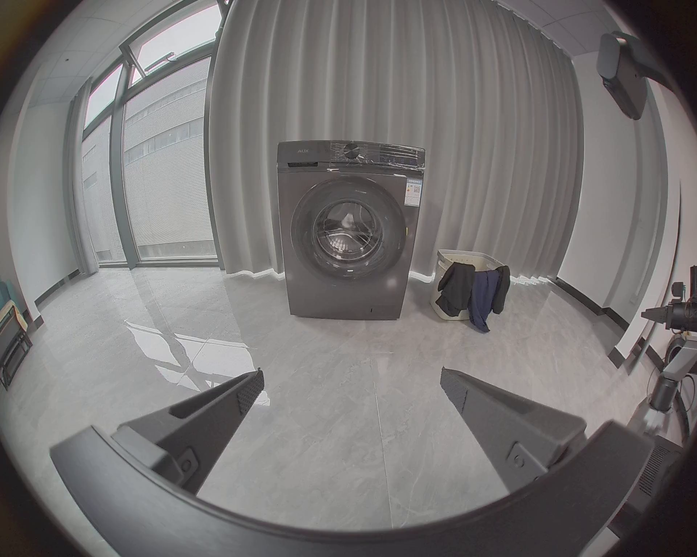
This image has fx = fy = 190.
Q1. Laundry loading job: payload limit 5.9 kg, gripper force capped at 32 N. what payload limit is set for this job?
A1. The payload limit is 5.9 kg.

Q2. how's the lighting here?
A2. Daylight from the window, dark corners

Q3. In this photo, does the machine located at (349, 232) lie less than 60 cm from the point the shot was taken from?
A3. No.

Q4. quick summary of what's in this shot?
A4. A dark grey front-loading washing machine stands in front of grey curtains, with a basket of dark clothes beside it and the gripper's jaws in the foreground.

